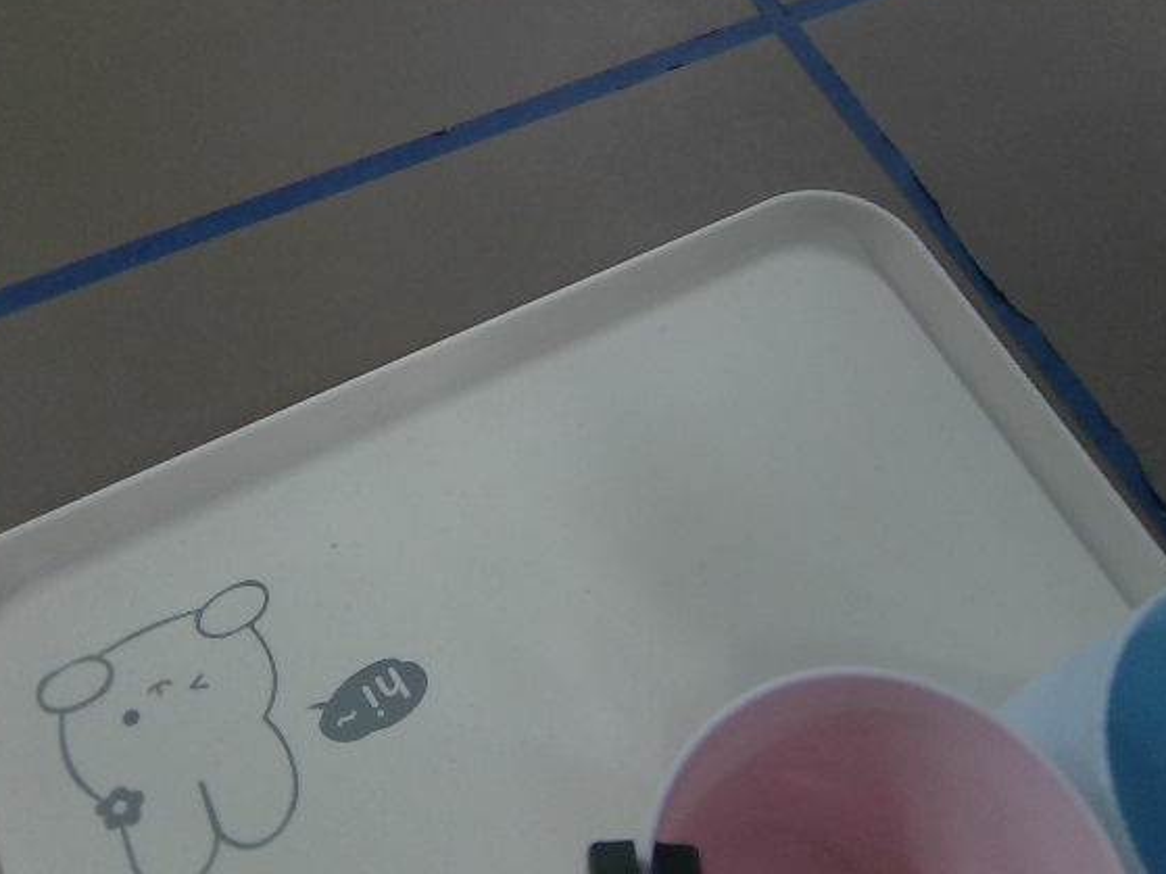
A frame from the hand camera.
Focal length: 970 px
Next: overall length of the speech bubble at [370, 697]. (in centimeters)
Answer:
2.8 cm
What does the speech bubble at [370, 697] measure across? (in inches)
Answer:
0.6 in
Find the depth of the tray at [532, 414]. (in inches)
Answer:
11.2 in
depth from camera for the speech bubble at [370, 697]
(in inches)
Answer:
9.7 in
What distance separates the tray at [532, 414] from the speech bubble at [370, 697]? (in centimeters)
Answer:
8.9 cm
